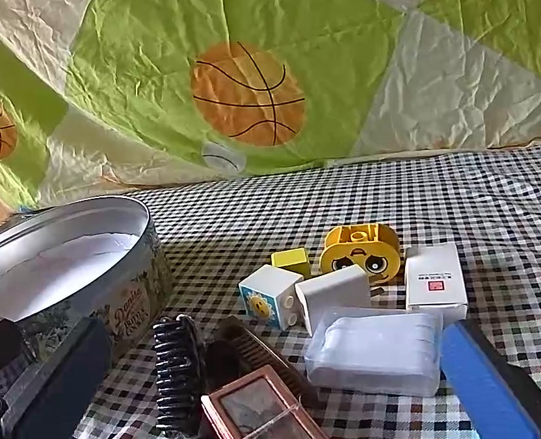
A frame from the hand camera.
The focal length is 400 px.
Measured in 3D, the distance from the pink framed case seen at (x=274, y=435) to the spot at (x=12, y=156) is 27.9 inches.
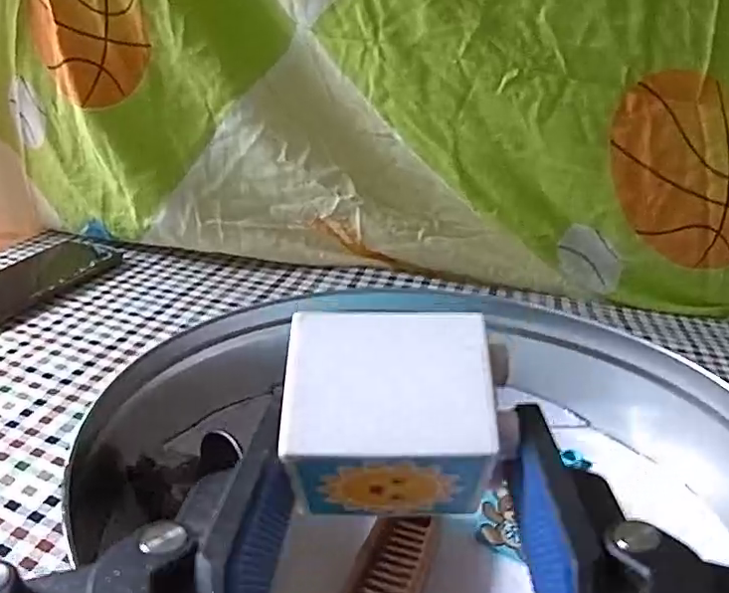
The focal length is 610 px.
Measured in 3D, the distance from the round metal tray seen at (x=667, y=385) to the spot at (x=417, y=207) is 10.7 inches.
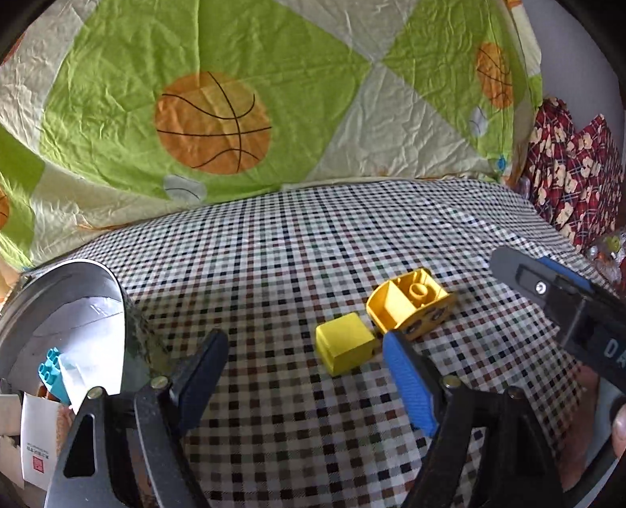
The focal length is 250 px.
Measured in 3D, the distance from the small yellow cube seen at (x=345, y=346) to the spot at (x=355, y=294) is 3.0 inches.
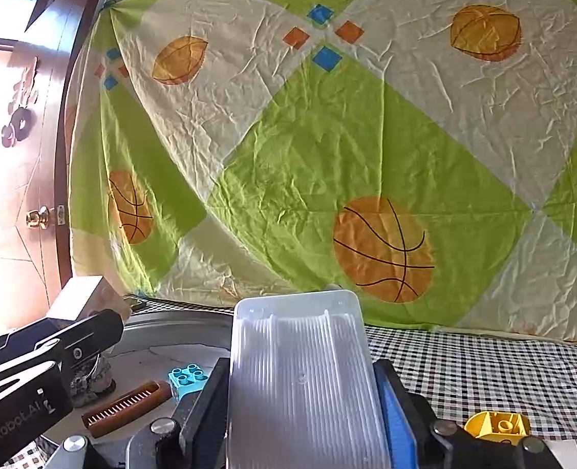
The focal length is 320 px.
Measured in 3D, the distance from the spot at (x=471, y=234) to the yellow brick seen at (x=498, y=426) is 11.5 inches.
